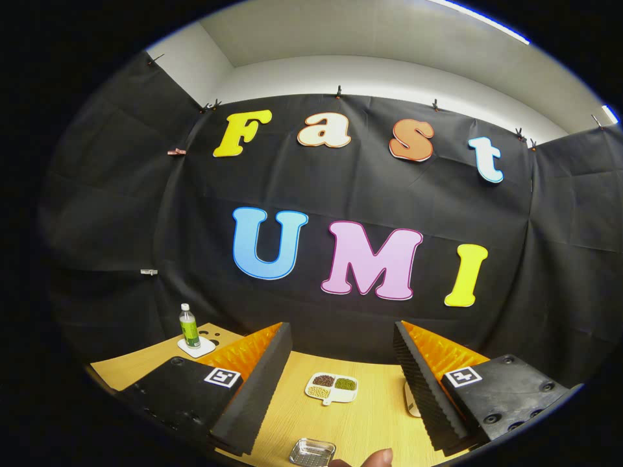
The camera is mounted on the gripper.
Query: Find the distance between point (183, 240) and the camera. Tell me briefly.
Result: I'd say 94.7 centimetres.
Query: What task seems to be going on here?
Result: A gripper is held open over a table of small items, perhaps about to pick something up, but the exact task isn't clear.
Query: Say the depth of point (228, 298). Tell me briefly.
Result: It's 87.4 centimetres away.
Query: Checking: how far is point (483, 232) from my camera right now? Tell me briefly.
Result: Roughly 67.0 centimetres.
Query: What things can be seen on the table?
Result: A bottle on a white mat, a divided dish, a clear container, and a partly hidden object by the right jaw.
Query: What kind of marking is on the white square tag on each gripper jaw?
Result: Each tag has a black-and-white square marker pattern printed on it.
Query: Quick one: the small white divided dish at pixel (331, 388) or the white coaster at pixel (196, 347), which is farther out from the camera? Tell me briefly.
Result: That's the white coaster.
